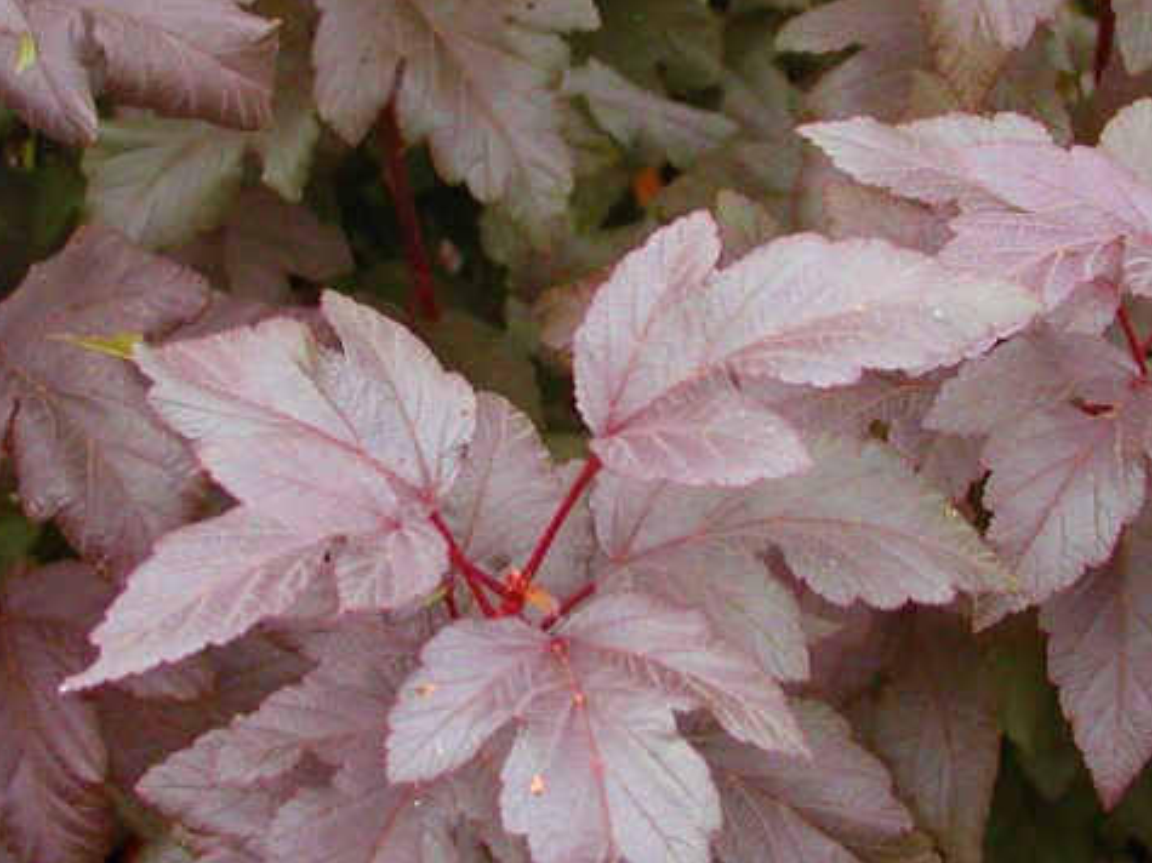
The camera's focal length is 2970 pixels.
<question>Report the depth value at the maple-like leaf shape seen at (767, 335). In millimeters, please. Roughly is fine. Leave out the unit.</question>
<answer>458</answer>
